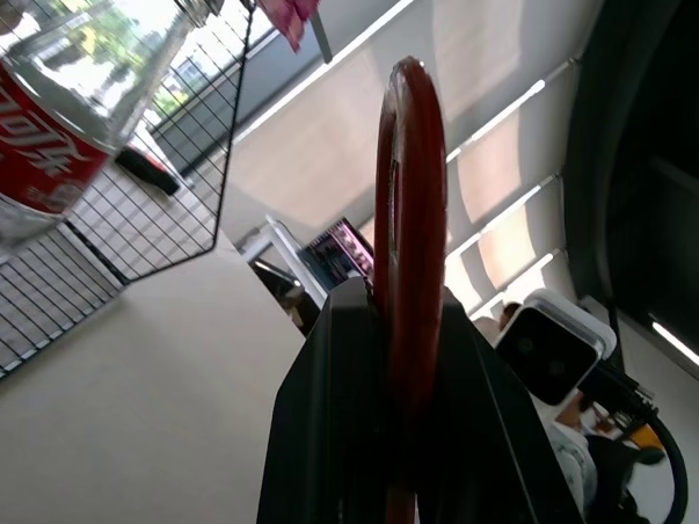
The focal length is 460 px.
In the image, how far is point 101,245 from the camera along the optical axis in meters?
0.359

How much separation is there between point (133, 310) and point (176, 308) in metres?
0.057

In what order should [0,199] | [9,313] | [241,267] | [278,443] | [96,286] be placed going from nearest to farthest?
1. [278,443]
2. [0,199]
3. [9,313]
4. [96,286]
5. [241,267]

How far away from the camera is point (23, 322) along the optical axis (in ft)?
0.763

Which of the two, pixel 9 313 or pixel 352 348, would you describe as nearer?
pixel 352 348

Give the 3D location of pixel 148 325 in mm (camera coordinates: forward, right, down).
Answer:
(340, -150, 47)

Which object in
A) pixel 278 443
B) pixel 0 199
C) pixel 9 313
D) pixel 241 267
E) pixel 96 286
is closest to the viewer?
pixel 278 443

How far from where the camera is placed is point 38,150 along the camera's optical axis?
164 millimetres

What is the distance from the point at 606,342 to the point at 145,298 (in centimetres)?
31.8

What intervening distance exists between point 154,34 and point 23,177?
0.076m

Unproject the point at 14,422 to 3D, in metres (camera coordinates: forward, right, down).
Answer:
(0.194, -0.145, 0.070)

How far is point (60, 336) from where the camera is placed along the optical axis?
9.90 inches

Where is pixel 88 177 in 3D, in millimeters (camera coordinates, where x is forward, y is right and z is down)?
(184, -106, -34)

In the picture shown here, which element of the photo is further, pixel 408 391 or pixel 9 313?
pixel 9 313

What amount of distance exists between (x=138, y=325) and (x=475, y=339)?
0.312 m

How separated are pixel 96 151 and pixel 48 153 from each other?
0.67 inches

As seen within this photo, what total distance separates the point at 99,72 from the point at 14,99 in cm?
3.0

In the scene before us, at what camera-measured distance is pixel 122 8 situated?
0.173 metres

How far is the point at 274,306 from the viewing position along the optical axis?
661 millimetres

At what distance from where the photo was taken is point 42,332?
24.0cm

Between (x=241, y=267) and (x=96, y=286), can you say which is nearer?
(x=96, y=286)

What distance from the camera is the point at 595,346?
21.3 centimetres

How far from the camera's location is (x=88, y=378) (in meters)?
0.249
